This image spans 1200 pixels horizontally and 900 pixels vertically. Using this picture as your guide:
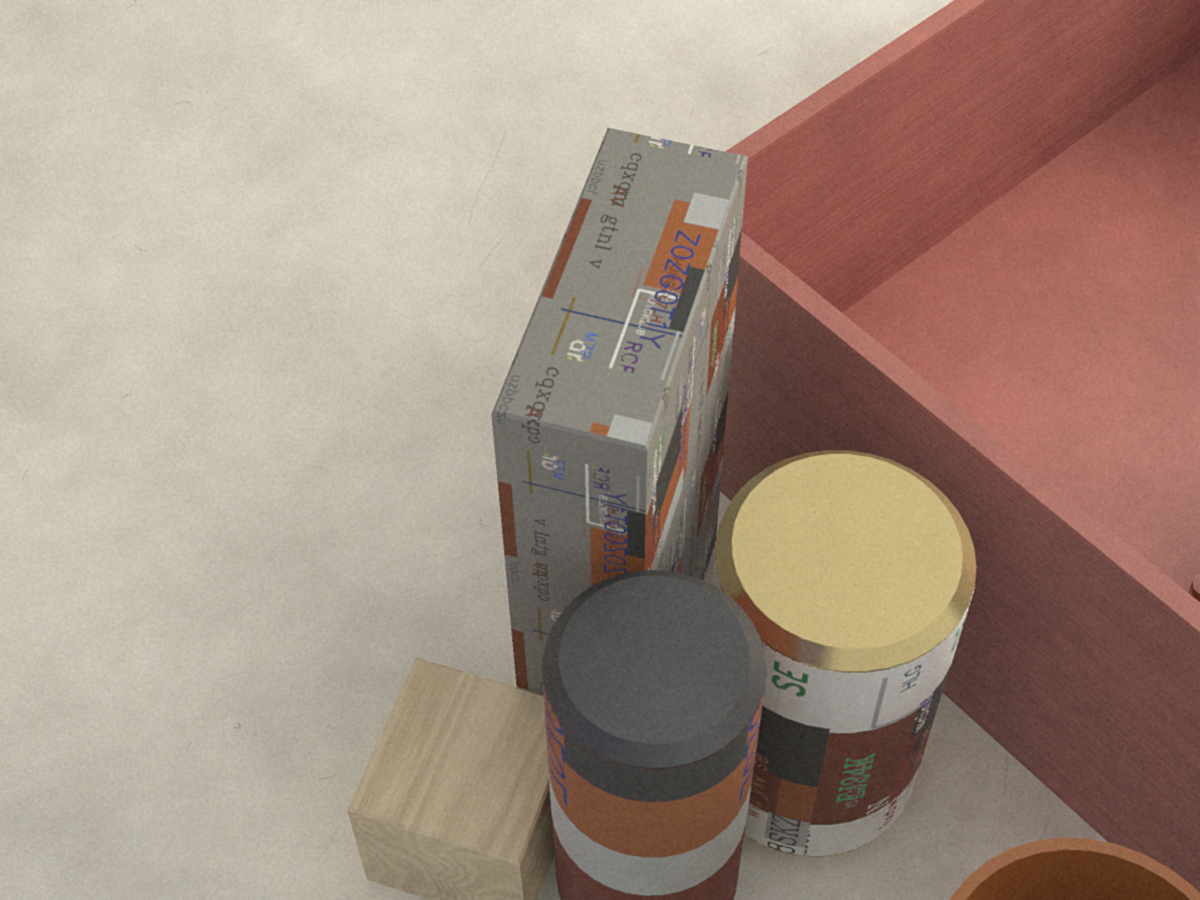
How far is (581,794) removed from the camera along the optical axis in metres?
0.449

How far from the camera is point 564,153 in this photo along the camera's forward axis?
28.11 inches

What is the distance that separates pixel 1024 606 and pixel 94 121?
419 millimetres

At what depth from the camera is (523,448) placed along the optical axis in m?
0.426

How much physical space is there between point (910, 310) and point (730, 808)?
25.9cm

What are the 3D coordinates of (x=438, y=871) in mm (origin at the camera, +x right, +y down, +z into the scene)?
(-45, 118, 518)

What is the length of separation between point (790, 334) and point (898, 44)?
11.1 cm

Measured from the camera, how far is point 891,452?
0.520 metres

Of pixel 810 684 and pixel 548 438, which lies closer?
pixel 548 438

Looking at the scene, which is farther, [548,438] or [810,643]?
[810,643]

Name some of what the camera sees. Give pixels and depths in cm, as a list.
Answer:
- box (621, 385): 42.2 cm
- can (843, 638): 45.0 cm

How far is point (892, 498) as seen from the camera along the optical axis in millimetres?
474

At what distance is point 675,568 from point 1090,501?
17.4 cm

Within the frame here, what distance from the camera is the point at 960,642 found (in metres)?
0.551

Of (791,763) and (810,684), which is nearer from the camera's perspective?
(810,684)

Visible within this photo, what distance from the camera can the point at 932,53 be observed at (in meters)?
0.584

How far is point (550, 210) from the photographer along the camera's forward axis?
0.697 meters

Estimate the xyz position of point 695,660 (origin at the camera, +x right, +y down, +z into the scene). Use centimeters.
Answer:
(2.2, 4.9, 43.4)
